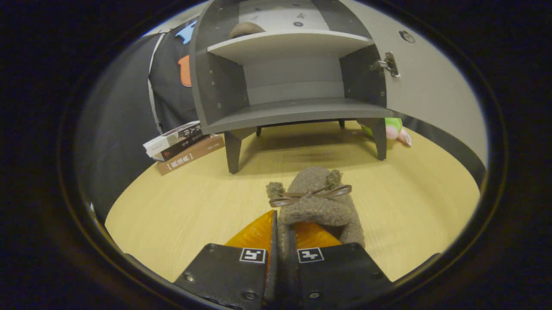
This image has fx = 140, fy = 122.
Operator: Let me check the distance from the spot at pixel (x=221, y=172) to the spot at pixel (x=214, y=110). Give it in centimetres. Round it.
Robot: around 16 centimetres
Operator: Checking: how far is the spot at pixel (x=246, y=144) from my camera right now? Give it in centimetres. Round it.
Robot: around 46 centimetres
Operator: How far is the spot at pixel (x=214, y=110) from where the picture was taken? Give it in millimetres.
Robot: around 237 millimetres
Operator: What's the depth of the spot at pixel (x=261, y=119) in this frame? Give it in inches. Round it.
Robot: around 8 inches
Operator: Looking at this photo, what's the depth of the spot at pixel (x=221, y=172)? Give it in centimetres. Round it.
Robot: around 31 centimetres
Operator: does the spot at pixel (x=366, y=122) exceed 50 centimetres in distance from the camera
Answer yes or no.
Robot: no
